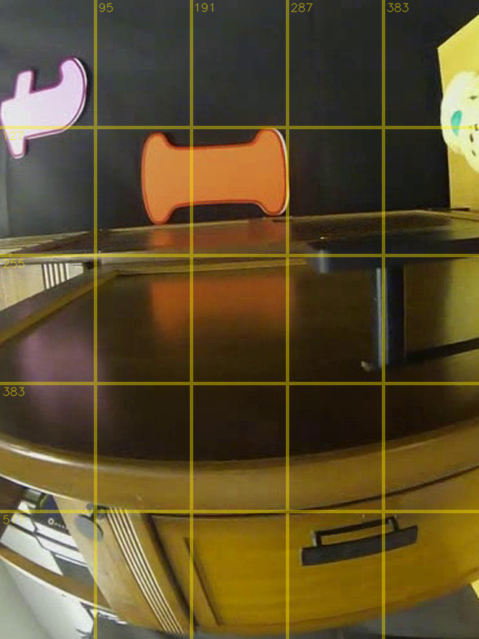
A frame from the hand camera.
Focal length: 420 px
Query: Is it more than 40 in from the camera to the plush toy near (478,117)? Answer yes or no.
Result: no
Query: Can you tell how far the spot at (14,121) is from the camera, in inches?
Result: 30.5 in
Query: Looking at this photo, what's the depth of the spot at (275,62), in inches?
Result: 27.9 in
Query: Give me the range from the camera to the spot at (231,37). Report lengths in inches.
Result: 27.5 in
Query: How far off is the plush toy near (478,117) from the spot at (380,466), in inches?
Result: 23.0 in
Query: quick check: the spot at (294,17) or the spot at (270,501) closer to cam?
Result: the spot at (270,501)
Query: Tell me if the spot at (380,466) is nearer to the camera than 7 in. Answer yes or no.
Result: yes
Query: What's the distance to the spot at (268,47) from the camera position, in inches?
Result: 27.5 in
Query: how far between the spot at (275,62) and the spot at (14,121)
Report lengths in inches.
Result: 28.2 in
